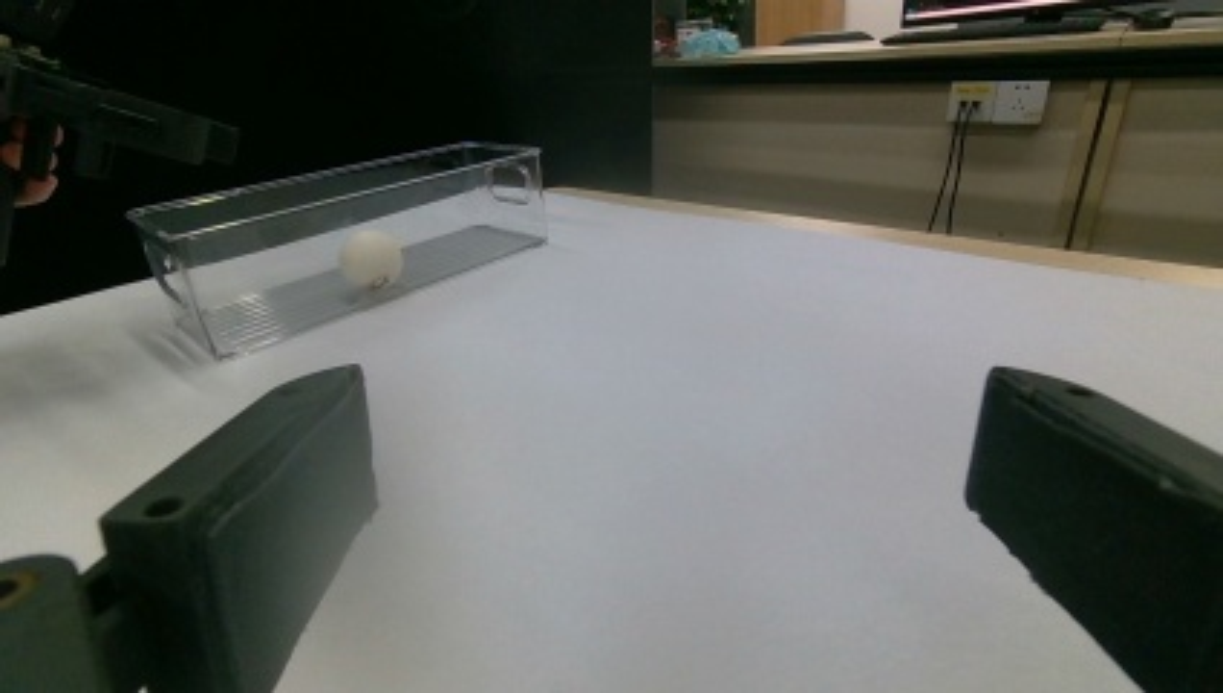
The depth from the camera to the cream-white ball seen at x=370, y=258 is 39.4 cm.
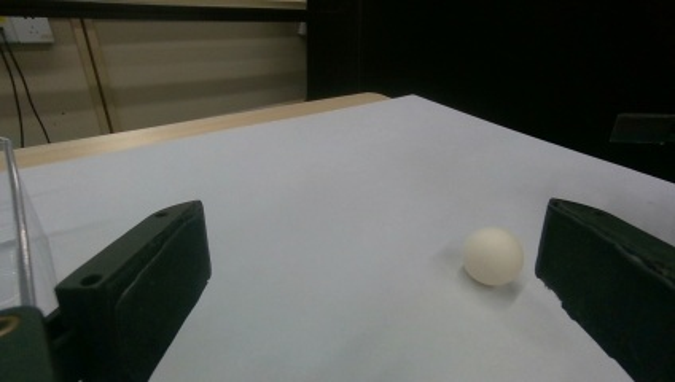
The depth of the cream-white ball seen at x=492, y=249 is 22.5 cm.
